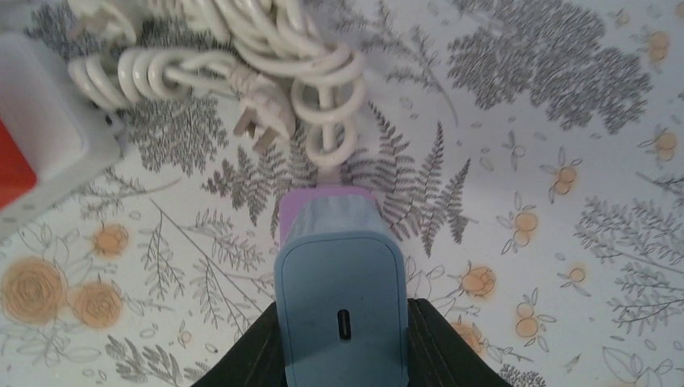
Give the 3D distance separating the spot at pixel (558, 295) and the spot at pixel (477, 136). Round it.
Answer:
around 10 centimeters
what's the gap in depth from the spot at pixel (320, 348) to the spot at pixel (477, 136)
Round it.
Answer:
around 13 centimeters
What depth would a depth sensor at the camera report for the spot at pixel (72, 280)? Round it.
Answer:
around 21 centimeters
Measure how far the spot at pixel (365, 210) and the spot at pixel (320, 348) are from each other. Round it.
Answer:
around 4 centimeters
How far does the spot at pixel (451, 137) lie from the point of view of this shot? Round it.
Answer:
around 20 centimeters
